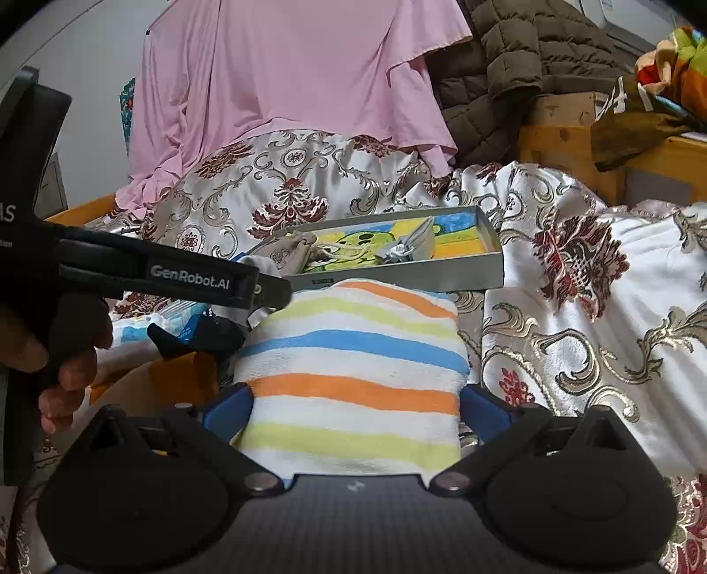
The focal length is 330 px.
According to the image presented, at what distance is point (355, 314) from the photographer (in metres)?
0.16

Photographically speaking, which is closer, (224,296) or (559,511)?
(559,511)

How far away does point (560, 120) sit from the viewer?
464mm

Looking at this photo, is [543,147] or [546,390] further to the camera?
[543,147]

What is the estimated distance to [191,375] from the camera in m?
0.18

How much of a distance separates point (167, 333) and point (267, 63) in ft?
3.51

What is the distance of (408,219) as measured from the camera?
532mm

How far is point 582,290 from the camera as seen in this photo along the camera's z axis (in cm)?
25.5

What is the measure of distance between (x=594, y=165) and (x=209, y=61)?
119.4cm

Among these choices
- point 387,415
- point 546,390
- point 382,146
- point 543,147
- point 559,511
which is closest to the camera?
point 559,511

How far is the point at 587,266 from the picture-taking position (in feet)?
0.86

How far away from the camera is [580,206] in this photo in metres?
0.33

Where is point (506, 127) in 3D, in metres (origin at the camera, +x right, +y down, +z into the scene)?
(0.331, -0.400, 0.597)

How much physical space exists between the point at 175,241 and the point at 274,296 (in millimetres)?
508

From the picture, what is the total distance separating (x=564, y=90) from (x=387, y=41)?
63.4 cm

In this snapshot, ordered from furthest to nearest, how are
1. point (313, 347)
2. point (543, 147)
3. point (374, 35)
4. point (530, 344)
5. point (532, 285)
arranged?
point (374, 35) > point (543, 147) > point (532, 285) > point (530, 344) > point (313, 347)

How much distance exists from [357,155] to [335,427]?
629mm

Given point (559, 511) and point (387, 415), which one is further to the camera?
point (387, 415)

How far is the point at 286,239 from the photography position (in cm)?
43.5

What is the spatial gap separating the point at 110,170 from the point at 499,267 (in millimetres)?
1513

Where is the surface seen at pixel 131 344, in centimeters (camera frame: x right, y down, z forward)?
(-17.9, 2.9, 21.3)

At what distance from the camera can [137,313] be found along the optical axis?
37.4cm

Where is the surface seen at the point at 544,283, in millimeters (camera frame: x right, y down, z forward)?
(186, -24, 289)
